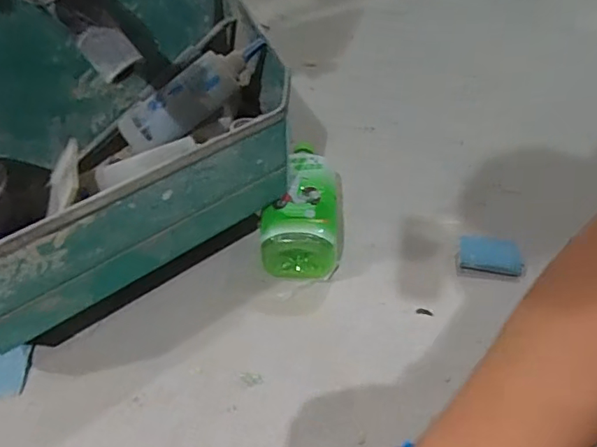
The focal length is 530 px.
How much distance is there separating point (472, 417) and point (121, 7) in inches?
18.48

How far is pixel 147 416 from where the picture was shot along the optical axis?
0.528 meters

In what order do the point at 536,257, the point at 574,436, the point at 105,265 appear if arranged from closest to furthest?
the point at 574,436, the point at 105,265, the point at 536,257

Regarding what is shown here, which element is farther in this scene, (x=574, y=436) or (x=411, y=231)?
(x=411, y=231)

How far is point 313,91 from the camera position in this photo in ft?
2.965

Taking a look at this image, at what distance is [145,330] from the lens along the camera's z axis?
606 millimetres

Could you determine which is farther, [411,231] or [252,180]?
[411,231]

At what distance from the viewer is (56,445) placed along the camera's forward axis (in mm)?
514

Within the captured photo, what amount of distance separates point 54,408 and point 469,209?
0.567 metres

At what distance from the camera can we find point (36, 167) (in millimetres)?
564

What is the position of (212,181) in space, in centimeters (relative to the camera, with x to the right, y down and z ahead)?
(-8.8, -4.2, 53.7)

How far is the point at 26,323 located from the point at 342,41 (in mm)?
819

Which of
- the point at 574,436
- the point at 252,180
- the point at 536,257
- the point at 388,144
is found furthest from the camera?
the point at 388,144

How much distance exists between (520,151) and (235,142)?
19.21 inches

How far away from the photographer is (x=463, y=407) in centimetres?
25.0

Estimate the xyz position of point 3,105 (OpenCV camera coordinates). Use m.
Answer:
(-0.279, -0.112, 0.502)

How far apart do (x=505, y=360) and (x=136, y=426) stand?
0.395 m

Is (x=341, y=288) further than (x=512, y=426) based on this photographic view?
Yes

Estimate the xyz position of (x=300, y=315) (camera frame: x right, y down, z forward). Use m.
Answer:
(0.002, 0.106, 0.611)

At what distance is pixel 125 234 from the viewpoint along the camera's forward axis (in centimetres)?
51.2

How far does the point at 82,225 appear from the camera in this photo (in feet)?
1.542

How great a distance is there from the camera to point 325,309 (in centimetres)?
61.9

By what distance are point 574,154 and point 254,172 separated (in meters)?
0.561
